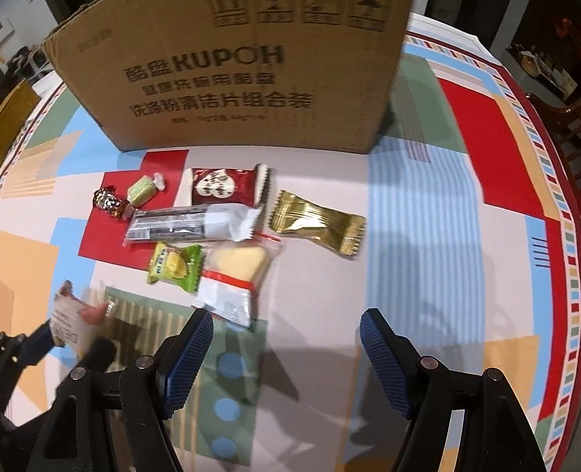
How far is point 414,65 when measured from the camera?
23.9 centimetres

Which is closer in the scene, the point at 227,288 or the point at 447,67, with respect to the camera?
the point at 227,288

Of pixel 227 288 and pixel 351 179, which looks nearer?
pixel 227 288

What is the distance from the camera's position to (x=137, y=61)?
103 millimetres

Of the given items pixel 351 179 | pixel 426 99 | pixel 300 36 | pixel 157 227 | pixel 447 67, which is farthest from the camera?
pixel 447 67

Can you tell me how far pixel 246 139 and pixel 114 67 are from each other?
115 mm

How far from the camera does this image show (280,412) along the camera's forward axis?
12.6 cm

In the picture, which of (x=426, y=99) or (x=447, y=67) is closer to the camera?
(x=426, y=99)

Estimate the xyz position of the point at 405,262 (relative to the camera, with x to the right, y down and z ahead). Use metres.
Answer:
(0.077, 0.018, 0.155)

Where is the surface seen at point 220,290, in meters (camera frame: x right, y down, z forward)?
(-0.041, 0.032, 0.142)

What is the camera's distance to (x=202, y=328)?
98mm

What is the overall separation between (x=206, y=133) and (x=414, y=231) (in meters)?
0.170

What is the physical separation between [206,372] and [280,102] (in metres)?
0.175

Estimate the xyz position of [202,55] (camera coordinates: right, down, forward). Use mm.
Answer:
(-47, -99, 106)

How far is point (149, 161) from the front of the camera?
0.190m

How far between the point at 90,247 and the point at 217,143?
144 millimetres

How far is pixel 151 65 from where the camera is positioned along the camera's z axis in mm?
108

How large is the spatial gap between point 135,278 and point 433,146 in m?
0.267

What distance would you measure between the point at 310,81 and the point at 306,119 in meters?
0.034

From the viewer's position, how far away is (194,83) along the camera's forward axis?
0.126 metres

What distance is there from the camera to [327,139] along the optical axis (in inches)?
6.74

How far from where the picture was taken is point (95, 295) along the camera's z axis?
0.154 metres

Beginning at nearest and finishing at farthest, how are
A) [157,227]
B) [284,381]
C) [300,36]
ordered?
[300,36] → [284,381] → [157,227]
